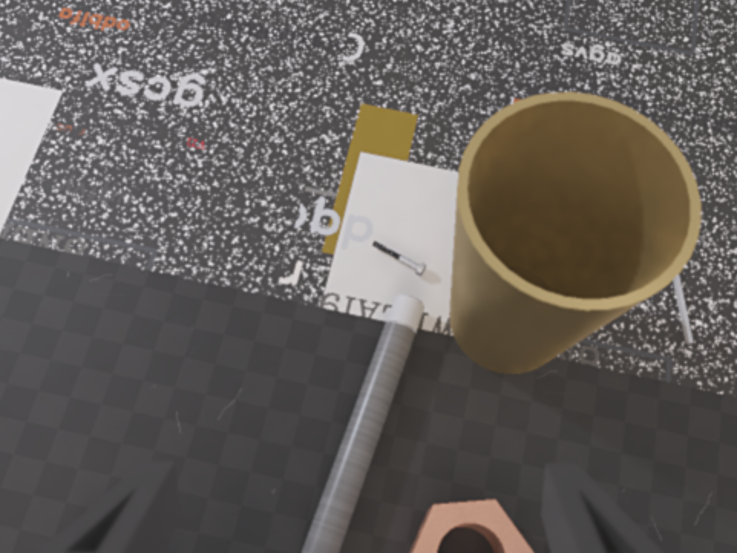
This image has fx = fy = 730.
Determine whether the cup at pixel [563, 225] is located at a distance greater than 7.1 inches from the camera. Write 1 for yes and 0 for no.
1
Which one's further back, the nut at pixel [501, 544] or the surface at [92, 166]?
It would be the surface at [92, 166].
dist the nut at pixel [501, 544] to the surface at [248, 134]?
About 8 inches apart.
How far apart are the bolt at pixel [400, 258] and the cup at pixel [563, 225] in real space, point to point?
Around 3 inches.
